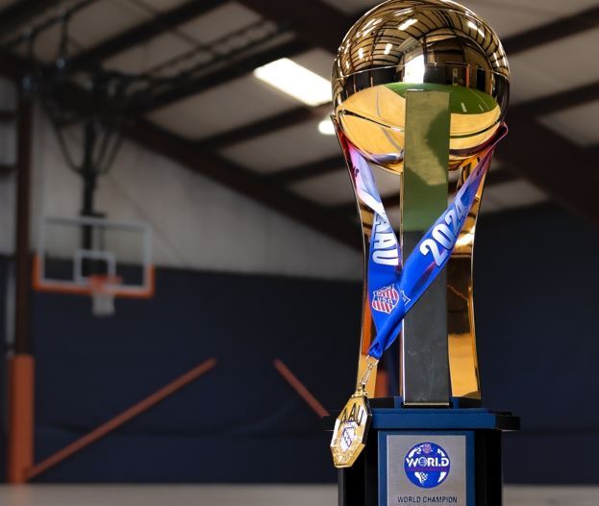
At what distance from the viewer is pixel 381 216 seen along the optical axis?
2943 mm

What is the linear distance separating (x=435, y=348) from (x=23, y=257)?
561 inches

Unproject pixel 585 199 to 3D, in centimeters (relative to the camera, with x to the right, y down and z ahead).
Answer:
(371, -69, 1419)

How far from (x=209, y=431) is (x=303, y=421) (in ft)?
5.60

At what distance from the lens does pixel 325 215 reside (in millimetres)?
19203

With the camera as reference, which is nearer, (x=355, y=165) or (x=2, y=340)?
(x=355, y=165)

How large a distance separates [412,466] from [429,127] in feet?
2.87

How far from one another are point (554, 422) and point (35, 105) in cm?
926

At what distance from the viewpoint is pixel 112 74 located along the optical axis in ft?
48.4

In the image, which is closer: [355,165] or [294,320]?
[355,165]

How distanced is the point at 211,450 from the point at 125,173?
4687mm

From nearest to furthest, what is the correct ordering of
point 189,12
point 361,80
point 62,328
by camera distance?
point 361,80, point 189,12, point 62,328

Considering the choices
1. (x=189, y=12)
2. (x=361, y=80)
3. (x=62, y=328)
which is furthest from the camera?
(x=62, y=328)

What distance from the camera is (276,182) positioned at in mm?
18625

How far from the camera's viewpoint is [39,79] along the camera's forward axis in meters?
15.6

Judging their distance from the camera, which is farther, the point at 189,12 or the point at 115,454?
the point at 115,454

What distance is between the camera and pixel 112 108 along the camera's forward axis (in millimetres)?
15789

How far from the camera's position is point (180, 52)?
597 inches

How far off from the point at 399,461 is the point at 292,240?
16.5 metres

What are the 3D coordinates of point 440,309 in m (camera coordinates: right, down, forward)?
(0.37, 0.15, 2.85)

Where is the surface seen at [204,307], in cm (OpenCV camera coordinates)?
(-158, 90, 1809)

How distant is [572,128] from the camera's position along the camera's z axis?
14.1 metres

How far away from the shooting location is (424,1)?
2.98 m
